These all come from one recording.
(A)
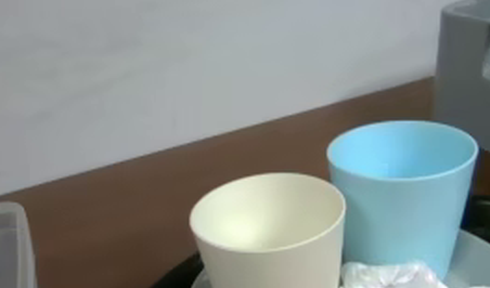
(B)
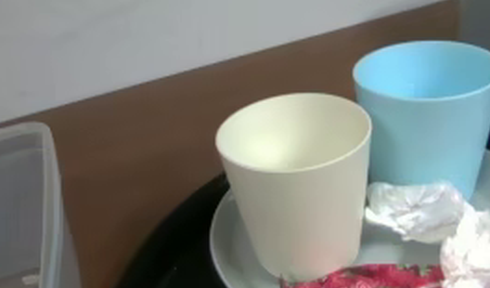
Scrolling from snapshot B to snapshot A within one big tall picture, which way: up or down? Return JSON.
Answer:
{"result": "up"}
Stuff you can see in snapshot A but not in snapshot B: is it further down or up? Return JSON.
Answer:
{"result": "up"}
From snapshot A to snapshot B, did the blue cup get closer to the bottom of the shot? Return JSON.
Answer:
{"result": "no"}
